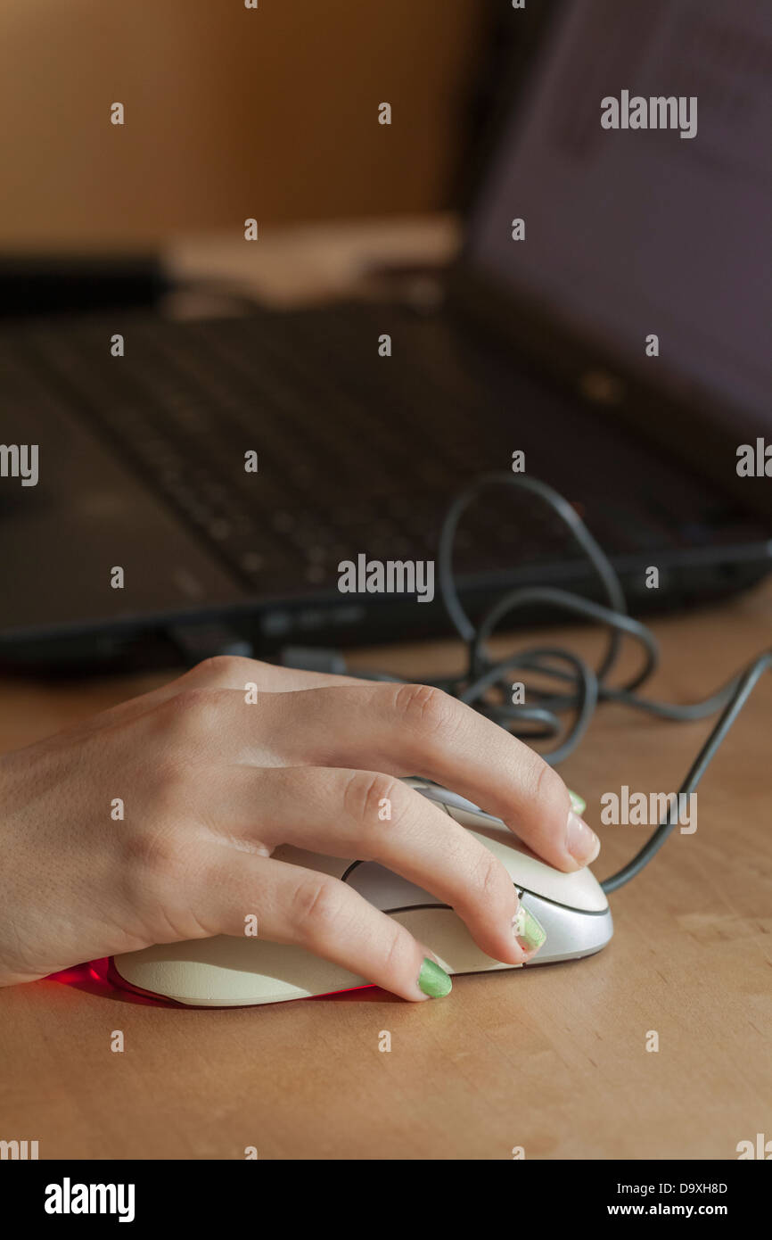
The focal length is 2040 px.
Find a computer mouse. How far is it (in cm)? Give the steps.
Position in the image: (390, 894)
Edge pixels: (118, 983), (594, 880)
Size in pixels = √((594 − 118)² + (983 − 880)²) = 487 px
Real size ≈ 11.3 cm
Distance = focal length × real size ÷ size in pixels = 2040 × 11.3 ÷ 487 = 47.3 cm
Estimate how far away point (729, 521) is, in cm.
67.1
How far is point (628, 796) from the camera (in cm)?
55.9
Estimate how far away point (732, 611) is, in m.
0.684
